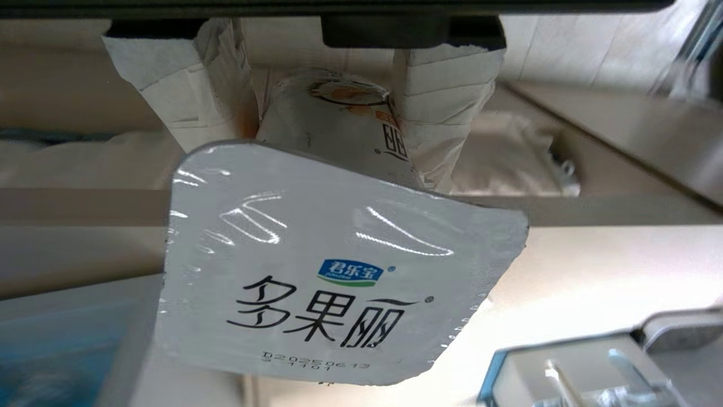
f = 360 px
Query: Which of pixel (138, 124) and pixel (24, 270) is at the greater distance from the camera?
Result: pixel (138, 124)
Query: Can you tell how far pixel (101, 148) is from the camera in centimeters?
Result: 75.0
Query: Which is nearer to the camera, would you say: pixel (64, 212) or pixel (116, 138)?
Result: pixel (64, 212)
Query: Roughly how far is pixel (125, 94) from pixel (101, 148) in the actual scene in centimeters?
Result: 13.8
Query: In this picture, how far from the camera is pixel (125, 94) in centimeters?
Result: 80.2
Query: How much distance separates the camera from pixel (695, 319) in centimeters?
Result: 71.9
